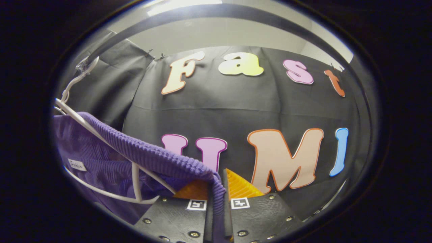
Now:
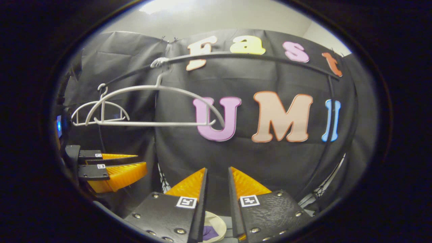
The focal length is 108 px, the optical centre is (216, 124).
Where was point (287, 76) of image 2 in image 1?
[292, 104]
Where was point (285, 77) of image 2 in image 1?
[290, 106]
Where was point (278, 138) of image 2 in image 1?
[279, 188]
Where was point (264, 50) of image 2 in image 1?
[261, 69]
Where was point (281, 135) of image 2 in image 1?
[283, 185]
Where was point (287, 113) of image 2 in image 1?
[294, 157]
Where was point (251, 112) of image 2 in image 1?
[243, 161]
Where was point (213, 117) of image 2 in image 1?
hidden
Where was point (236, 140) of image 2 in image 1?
hidden
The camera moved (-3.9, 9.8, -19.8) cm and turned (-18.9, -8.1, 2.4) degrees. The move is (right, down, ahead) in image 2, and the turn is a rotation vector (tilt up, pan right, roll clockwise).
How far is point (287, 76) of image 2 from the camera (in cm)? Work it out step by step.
In image 1: (292, 104)
Lens distortion: too large to triangulate
Depth ≈ 48.7 cm
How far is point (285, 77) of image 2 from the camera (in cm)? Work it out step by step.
In image 1: (290, 106)
Lens distortion: too large to triangulate
Depth ≈ 49.2 cm
